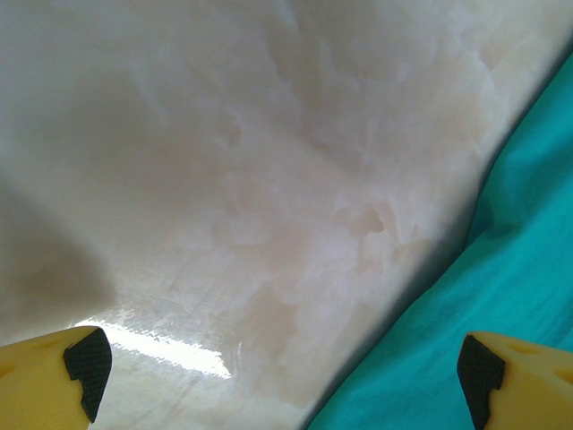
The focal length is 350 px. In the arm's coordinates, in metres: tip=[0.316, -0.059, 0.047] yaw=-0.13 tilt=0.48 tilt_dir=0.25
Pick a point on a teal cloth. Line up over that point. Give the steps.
Teal cloth: at (508, 286)
Where the gripper would land: (241, 291)
Offset right in the image ≈ 0.137 m
Offset up in the image ≈ -0.021 m
Image right, in the arm's axes = (cos(yaw), sin(yaw)) = (cos(-0.13), sin(-0.13)) = (0.992, -0.130)
Image up, in the arm's axes = (-sin(yaw), cos(yaw)) = (0.130, 0.992)
Move = offset right · image right + offset up · image up = 0.137 · (0.992, -0.130) + (-0.021) · (0.130, 0.992) = (0.133, -0.039) m
New position = tip + move = (0.316, -0.059) + (0.133, -0.039) = (0.449, -0.098) m
Length of the move = √(0.133² + (-0.039)²) = 0.139 m
Lined up already (within 0.02 m)? 0.139 ≥ 0.02, so no
